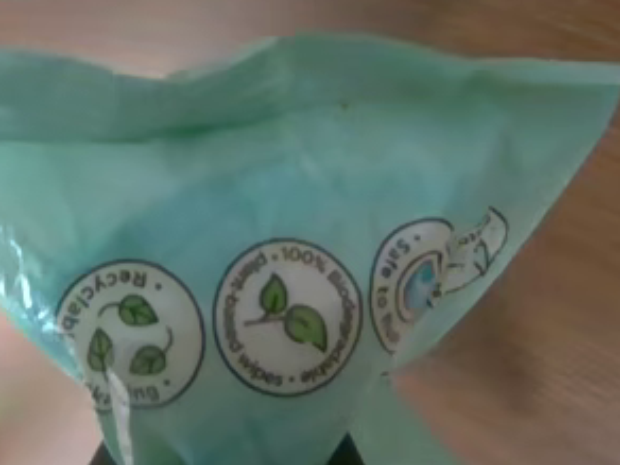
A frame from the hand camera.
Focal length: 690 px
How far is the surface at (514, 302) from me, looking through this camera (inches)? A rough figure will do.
Maybe 6 in.

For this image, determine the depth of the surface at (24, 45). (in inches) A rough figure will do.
Around 8 in.

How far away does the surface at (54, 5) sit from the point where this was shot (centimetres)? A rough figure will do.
The camera is 20 cm from the surface at (54, 5).

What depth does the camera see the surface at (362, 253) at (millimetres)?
It's roughly 71 mm from the lens.

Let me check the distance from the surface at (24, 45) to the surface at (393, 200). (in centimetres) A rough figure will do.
18 cm or so.

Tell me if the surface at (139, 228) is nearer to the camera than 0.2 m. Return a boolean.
true

